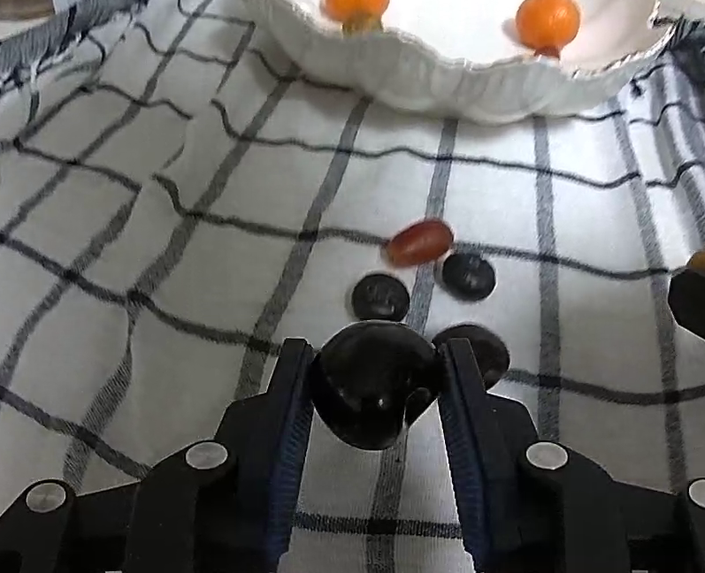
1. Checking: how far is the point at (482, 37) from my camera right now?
around 0.345 metres
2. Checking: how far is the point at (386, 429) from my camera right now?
around 0.111 metres
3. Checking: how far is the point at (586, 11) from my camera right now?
around 0.344 metres
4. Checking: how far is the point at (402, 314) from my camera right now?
around 0.207 metres
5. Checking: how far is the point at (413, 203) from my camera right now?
around 0.249 metres
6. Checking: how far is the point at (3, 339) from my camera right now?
around 0.191 metres
